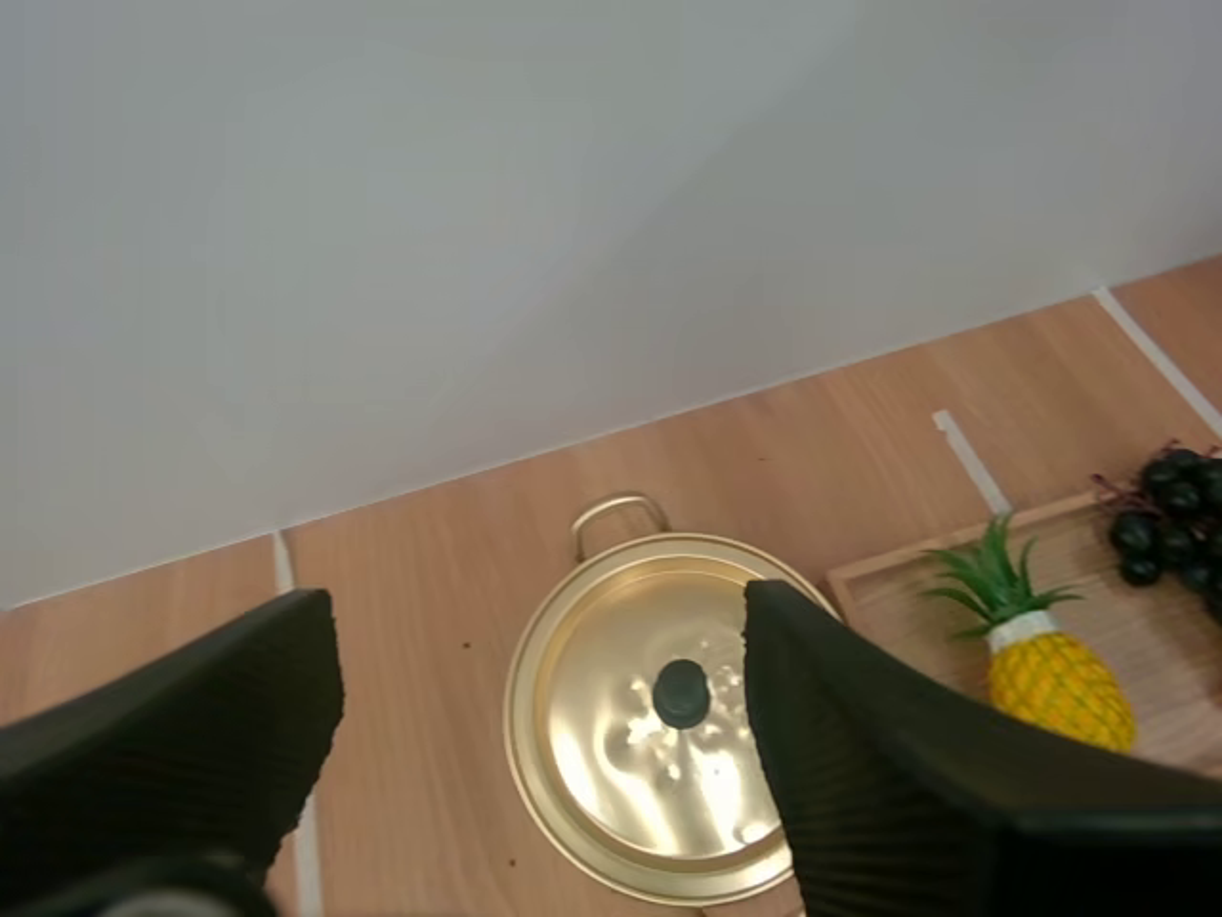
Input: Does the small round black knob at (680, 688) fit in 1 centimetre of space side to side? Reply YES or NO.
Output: NO
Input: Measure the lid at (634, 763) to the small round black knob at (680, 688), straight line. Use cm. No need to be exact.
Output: 4 centimetres
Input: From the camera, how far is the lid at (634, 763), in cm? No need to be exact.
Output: 34 centimetres
